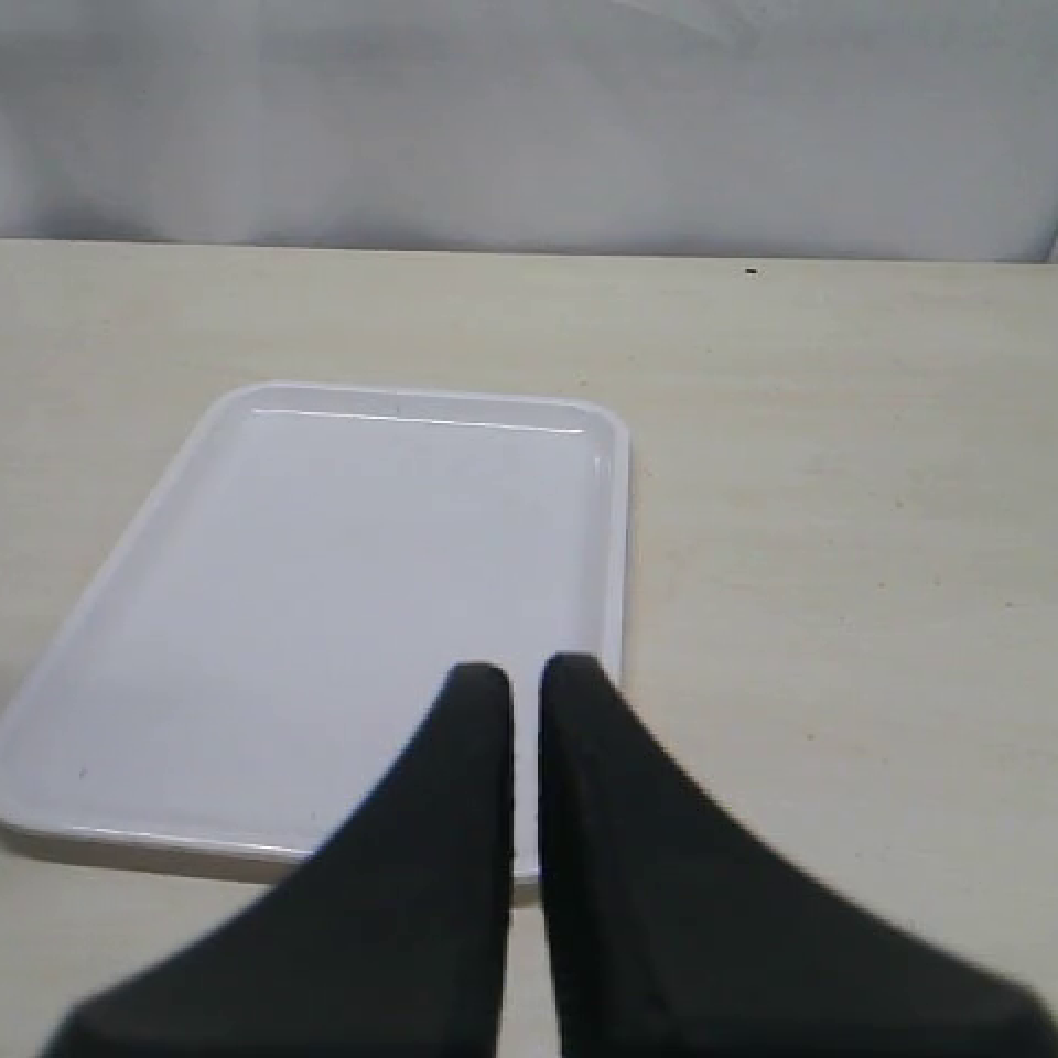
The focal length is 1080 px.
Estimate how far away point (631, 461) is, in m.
0.507
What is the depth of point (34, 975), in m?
0.303
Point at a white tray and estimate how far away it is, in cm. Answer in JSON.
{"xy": [333, 574], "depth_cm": 44.0}
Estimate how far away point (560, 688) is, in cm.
10.6
